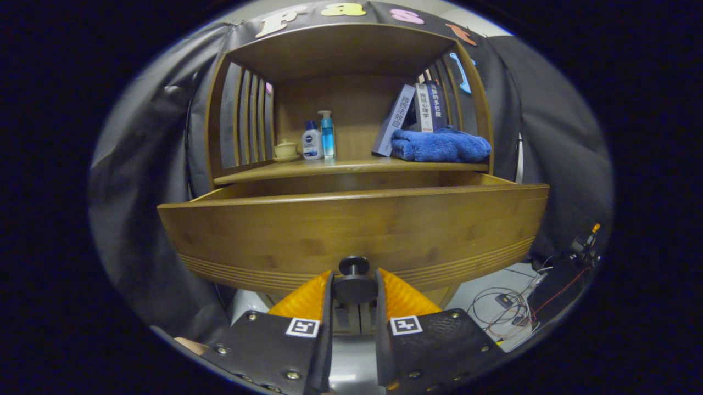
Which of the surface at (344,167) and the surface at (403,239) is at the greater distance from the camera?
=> the surface at (344,167)
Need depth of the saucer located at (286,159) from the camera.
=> 51.1 cm
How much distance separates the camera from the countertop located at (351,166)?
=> 27.0 cm
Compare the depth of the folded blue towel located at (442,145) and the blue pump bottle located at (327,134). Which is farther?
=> the blue pump bottle
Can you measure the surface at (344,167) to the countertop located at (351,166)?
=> 1.1 cm
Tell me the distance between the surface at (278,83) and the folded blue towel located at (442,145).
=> 64.7 cm
